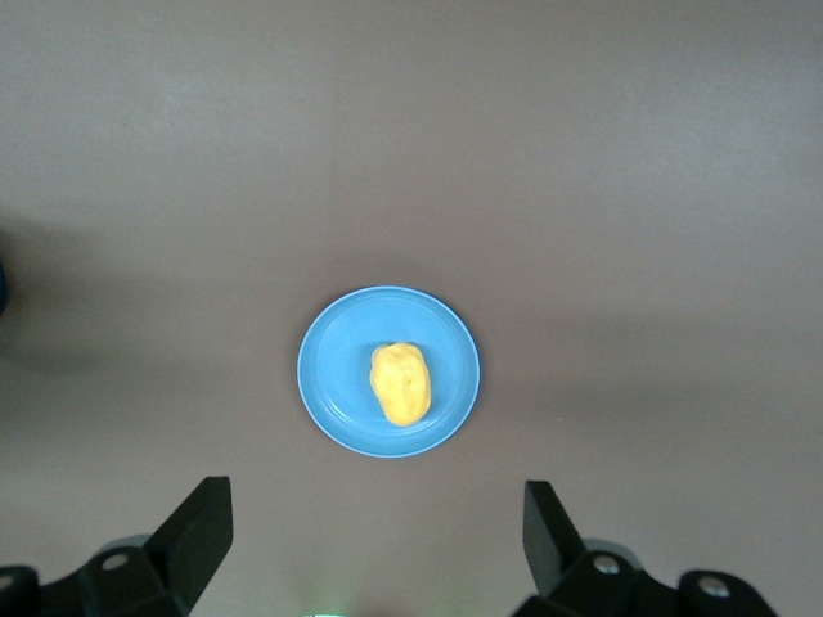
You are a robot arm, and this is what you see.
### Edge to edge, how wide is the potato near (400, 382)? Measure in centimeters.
6.0 centimeters

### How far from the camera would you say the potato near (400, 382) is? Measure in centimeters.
50.8 centimeters

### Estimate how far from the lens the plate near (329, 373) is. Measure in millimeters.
560 millimeters

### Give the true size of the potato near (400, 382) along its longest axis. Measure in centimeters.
8.9 centimeters

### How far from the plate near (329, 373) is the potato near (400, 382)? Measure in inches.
3.8 inches

